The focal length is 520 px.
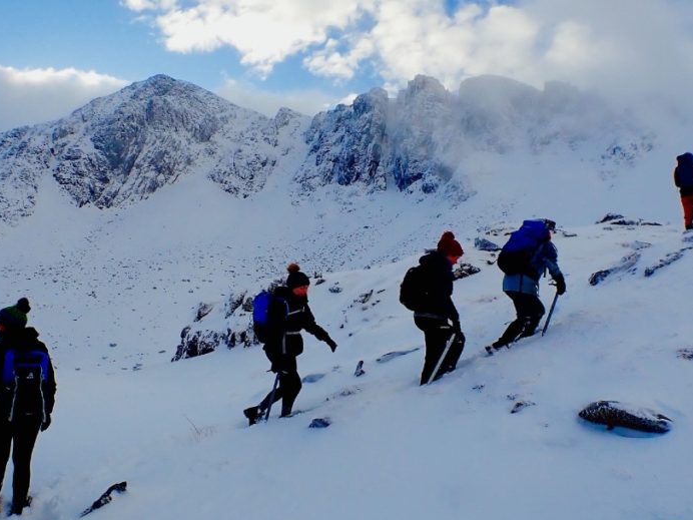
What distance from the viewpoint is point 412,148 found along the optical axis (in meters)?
47.9

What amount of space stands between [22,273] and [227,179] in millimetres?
22538

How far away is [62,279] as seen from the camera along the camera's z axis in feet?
123

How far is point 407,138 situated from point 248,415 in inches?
1724

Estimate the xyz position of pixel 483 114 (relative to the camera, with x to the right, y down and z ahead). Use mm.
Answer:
(12661, -13549, 48847)

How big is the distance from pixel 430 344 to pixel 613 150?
39031mm

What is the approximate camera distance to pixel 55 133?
5598cm

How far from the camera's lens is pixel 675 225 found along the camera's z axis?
66.0ft

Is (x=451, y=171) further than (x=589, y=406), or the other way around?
(x=451, y=171)

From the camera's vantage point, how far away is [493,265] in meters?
16.4

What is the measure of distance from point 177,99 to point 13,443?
2441 inches

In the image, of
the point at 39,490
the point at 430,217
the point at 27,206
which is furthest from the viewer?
the point at 27,206

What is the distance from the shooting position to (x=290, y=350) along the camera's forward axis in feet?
24.7

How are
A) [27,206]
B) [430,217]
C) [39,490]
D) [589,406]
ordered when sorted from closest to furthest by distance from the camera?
[589,406] → [39,490] → [430,217] → [27,206]

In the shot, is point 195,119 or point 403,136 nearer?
point 403,136

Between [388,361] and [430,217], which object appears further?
[430,217]

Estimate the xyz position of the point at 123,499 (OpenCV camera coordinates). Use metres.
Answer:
(-2.56, 2.74, 5.89)

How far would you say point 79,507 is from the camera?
608 cm

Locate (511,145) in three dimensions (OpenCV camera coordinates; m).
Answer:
(14.38, -10.04, 46.23)

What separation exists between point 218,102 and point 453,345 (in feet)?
214

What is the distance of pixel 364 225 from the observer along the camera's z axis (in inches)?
1699

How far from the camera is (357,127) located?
53212 mm

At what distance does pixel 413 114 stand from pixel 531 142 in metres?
11.2
